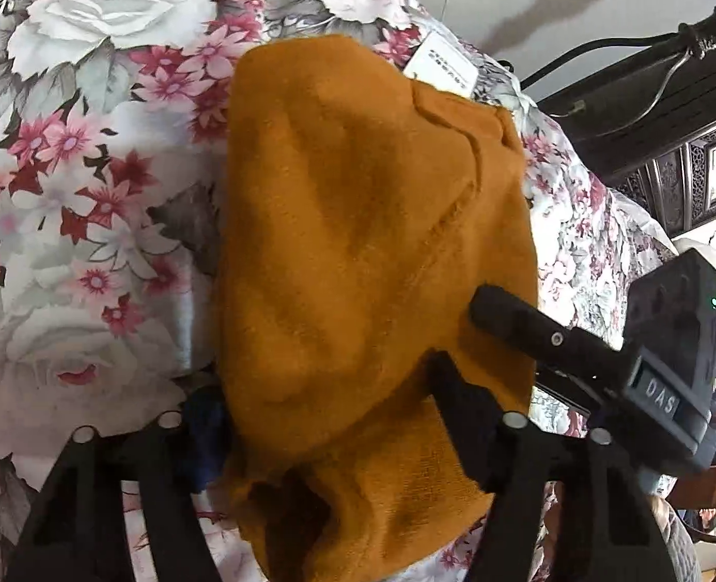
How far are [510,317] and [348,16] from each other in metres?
0.239

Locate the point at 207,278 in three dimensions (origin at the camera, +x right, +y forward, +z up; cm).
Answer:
(-6.7, 13.1, 0.5)

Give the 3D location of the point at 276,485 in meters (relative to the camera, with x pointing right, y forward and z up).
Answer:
(-0.026, 0.090, -0.066)

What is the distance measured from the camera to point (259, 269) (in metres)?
0.088

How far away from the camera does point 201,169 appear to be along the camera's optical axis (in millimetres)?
131

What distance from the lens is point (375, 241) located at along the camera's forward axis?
0.102 meters

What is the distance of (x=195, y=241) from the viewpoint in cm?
12.8

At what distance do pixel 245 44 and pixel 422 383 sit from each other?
19.5 cm

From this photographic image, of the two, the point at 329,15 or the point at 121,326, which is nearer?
the point at 121,326

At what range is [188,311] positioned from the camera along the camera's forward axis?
12.5cm

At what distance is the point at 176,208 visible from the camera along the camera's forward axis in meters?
0.123

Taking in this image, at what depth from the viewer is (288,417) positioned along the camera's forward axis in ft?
0.290

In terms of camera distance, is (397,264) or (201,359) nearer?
(397,264)

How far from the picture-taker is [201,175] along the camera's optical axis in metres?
0.131

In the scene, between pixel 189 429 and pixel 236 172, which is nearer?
pixel 189 429

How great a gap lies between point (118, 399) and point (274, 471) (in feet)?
0.244

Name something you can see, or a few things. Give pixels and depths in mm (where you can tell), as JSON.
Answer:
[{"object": "mustard-orange knit garment", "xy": [361, 228], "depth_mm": 101}, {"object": "white card", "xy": [441, 65]}, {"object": "floral bedspread", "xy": [88, 93]}]

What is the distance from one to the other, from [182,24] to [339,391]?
19.6 centimetres
